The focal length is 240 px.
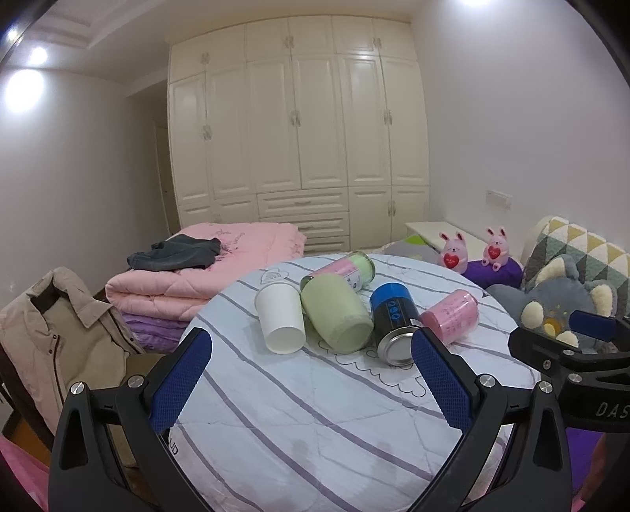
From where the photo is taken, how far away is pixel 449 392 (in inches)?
2.71

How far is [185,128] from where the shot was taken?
1.79 m

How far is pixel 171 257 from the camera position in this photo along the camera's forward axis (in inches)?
40.15

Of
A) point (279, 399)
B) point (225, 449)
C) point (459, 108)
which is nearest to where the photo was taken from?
point (225, 449)

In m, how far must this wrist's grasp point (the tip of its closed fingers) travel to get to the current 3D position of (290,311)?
0.19

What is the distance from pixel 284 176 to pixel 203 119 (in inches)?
37.11

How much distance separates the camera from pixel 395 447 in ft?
0.54

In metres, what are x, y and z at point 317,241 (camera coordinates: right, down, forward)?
(0.071, -0.159, 2.197)

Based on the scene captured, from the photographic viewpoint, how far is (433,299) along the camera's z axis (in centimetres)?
39.1

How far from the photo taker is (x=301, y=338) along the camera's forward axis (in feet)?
0.99

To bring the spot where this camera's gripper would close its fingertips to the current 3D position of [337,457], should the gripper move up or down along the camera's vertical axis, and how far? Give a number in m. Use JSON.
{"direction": "down", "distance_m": 0.142}

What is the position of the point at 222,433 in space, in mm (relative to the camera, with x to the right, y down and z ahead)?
(-88, 176, 188)

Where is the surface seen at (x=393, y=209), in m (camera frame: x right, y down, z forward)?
(0.764, -0.455, 2.096)

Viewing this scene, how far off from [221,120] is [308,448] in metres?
2.28

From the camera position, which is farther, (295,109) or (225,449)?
(295,109)

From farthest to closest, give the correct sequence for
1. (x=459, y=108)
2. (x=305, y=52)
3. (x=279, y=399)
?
1. (x=305, y=52)
2. (x=459, y=108)
3. (x=279, y=399)

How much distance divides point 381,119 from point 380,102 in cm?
16.1

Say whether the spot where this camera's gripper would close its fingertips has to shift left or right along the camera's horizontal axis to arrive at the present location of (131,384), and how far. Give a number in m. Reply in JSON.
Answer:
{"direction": "left", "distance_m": 0.061}

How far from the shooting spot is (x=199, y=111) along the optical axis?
174.4 centimetres

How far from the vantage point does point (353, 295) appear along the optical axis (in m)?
0.33

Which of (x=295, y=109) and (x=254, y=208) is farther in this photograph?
(x=254, y=208)

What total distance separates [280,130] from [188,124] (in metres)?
0.88

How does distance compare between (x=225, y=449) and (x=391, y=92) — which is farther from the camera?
(x=391, y=92)

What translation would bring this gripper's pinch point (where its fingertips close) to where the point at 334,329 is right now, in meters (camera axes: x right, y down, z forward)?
(0.030, 0.050, 0.153)

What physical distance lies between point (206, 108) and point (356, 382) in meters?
2.33

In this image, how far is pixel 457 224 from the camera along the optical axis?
5.351 ft

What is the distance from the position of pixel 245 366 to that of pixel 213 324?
124 mm
